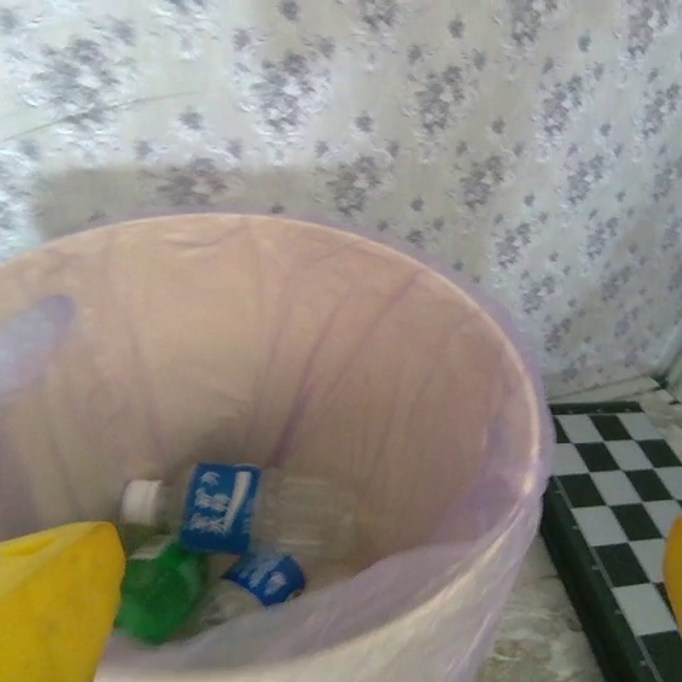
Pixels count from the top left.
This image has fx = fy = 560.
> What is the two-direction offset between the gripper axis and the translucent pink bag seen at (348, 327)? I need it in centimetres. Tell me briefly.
Go 2.7 centimetres to the left and 8.0 centimetres down.
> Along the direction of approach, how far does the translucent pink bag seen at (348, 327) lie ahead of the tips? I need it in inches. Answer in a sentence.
In the pointing direction, the distance still to close between the jaws and the translucent pink bag seen at (348, 327) is 10.7 inches.
